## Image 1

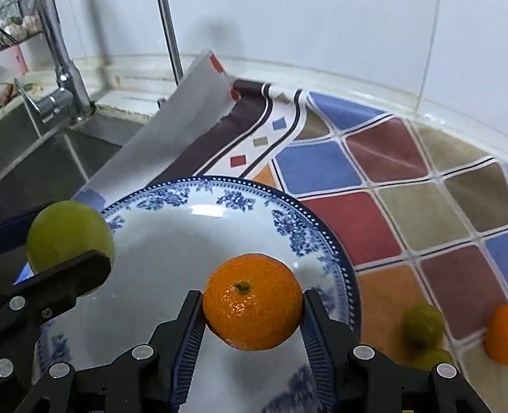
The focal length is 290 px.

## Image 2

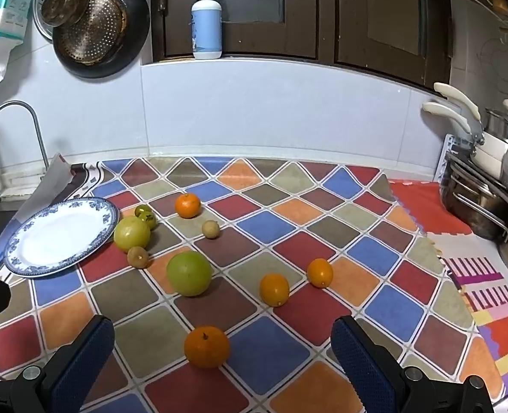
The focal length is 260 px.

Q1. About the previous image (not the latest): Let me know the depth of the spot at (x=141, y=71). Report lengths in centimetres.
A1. 40.6

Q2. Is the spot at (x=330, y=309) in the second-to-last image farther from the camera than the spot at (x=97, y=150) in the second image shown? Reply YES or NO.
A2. NO

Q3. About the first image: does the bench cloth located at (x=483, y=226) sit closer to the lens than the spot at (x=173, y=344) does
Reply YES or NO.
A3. NO

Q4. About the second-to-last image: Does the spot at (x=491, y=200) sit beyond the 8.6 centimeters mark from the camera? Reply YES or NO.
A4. YES

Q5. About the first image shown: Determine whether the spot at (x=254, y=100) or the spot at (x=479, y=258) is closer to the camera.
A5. spot at (x=479, y=258)

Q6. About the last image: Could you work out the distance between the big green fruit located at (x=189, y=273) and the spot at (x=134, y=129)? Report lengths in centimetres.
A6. 40.8

